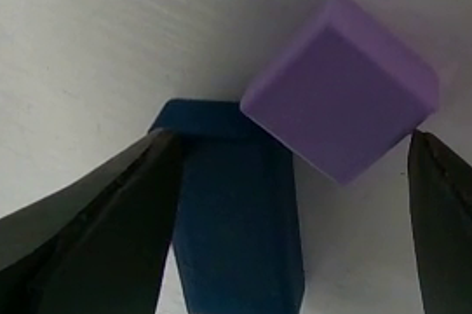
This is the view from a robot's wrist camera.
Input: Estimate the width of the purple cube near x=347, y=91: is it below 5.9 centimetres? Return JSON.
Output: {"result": true}
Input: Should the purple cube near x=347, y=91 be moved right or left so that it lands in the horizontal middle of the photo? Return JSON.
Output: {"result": "left"}
